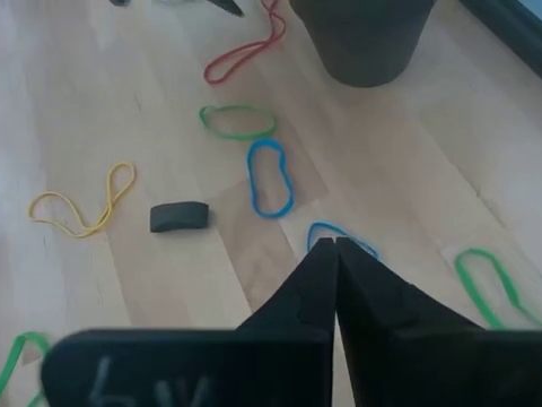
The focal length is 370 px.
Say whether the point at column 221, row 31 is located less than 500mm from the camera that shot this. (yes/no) yes
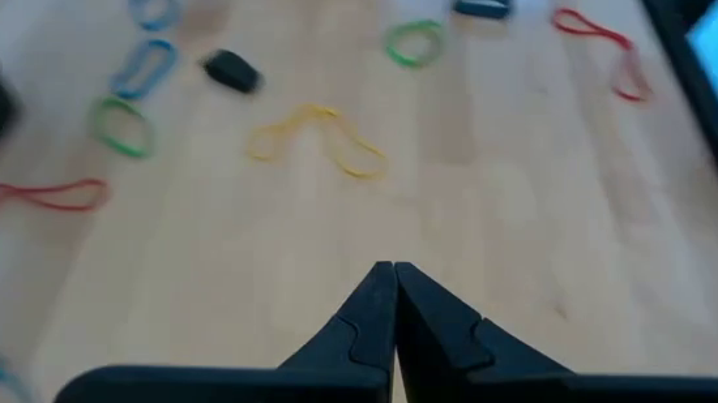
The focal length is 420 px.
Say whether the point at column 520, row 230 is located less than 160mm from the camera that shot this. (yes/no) no
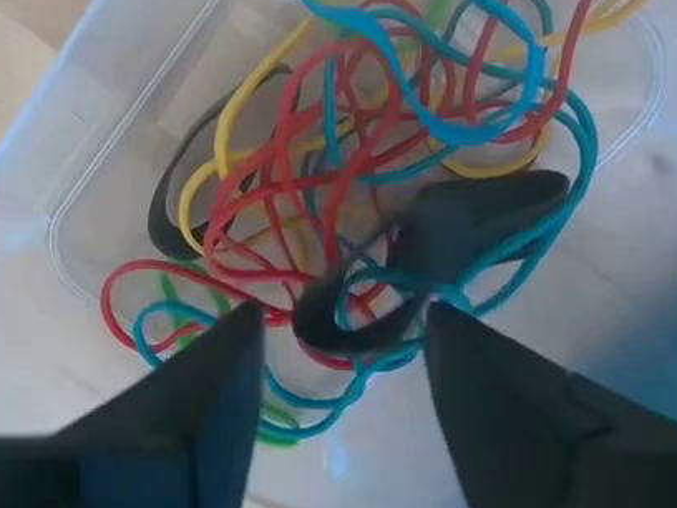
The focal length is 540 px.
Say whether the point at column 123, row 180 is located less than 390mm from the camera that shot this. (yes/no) yes
